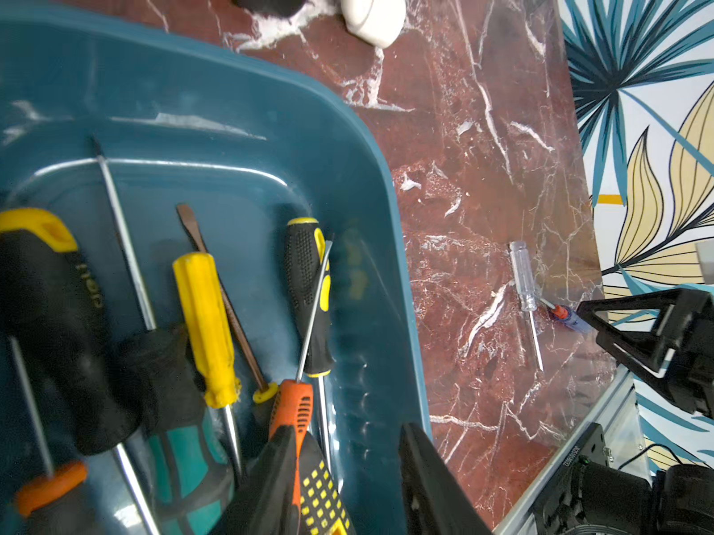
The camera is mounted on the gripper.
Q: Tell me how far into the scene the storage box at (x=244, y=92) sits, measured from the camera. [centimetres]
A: 11.9 cm
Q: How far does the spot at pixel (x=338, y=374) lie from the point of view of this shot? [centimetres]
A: 18.3 cm
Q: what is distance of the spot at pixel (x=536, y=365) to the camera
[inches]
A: 14.2 in
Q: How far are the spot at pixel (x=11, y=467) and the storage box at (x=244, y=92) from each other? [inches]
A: 6.0 in
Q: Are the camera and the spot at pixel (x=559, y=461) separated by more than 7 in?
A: Yep
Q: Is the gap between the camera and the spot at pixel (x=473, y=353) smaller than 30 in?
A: Yep
